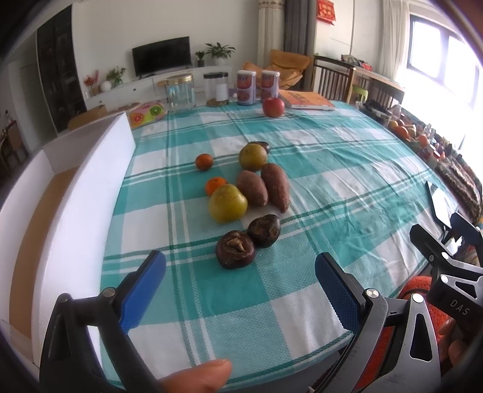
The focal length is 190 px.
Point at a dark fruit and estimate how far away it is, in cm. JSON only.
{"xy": [235, 248], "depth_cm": 19.9}
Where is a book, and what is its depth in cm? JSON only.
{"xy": [295, 100], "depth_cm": 57.6}
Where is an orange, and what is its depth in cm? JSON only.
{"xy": [203, 161], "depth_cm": 31.7}
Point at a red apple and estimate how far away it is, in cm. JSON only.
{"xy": [274, 107], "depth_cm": 47.6}
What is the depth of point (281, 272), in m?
0.202
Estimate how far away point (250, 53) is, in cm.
226.1
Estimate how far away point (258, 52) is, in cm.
213.9
